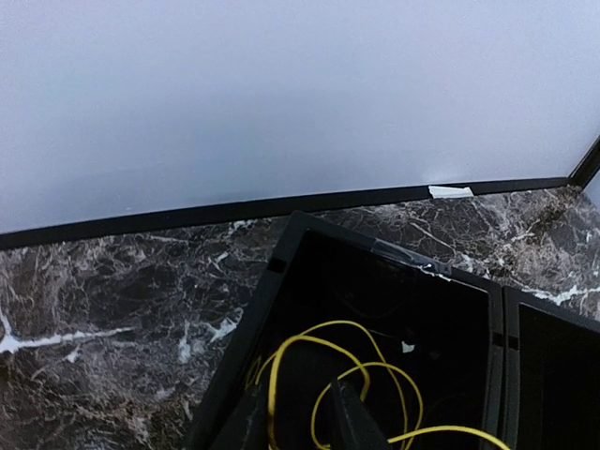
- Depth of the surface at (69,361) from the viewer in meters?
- Approx. 0.160m
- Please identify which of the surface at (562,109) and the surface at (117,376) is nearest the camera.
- The surface at (117,376)
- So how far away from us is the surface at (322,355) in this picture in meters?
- Approx. 0.186m
